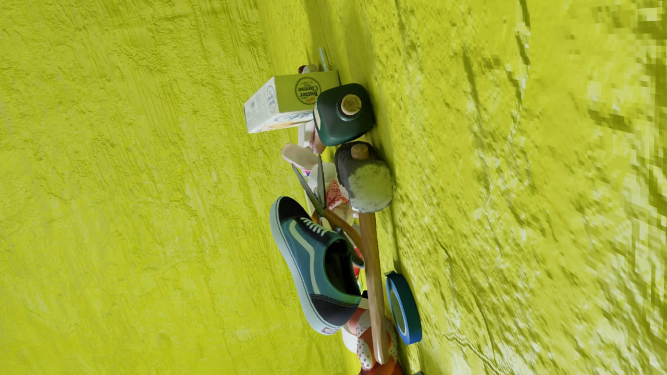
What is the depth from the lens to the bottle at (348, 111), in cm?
57.5
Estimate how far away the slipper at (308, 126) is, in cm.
95.4
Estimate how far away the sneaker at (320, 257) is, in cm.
68.2
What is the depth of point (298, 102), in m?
0.764
